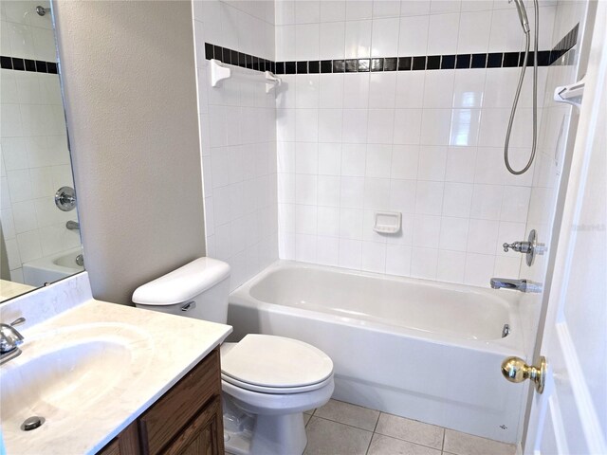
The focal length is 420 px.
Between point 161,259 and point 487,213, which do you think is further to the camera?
point 487,213

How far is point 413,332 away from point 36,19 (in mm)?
1870

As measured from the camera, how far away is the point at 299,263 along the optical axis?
9.53 feet

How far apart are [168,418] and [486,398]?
1.49 m

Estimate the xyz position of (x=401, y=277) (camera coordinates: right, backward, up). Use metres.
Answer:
(0.62, -2.69, -0.32)

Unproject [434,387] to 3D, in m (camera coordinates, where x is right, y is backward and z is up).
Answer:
(0.62, -2.01, -0.76)

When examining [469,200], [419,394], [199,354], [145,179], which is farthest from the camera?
[469,200]

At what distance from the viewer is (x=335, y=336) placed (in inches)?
83.8

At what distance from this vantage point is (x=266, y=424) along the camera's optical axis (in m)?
1.81

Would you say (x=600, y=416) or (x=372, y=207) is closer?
(x=600, y=416)

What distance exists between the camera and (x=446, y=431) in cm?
202

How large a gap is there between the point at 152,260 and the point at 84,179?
18.1 inches

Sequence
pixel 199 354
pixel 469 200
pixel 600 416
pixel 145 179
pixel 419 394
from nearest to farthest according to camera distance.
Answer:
1. pixel 600 416
2. pixel 199 354
3. pixel 145 179
4. pixel 419 394
5. pixel 469 200

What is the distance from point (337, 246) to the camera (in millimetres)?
2830

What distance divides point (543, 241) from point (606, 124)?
1017 mm

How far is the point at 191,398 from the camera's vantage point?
3.70 feet

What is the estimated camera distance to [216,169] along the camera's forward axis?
2127 millimetres

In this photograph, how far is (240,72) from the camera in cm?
217

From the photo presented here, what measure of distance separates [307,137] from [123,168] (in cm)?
139

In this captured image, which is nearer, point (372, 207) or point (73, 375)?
point (73, 375)

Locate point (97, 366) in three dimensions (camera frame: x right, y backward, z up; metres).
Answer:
(-0.57, -1.18, -0.39)

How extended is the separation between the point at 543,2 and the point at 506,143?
707 millimetres

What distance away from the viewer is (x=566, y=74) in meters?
1.46
